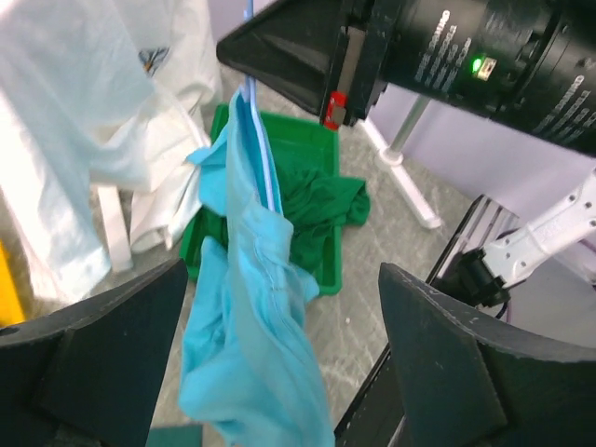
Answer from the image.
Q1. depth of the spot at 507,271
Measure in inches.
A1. 20.1 in

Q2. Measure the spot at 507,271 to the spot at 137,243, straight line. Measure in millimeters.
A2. 549 mm

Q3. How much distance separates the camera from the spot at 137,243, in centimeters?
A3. 56.7 cm

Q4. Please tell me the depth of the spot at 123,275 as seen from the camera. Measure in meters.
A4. 0.554 m

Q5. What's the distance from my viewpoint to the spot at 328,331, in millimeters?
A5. 579 mm

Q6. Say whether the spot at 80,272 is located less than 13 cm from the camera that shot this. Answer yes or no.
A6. no

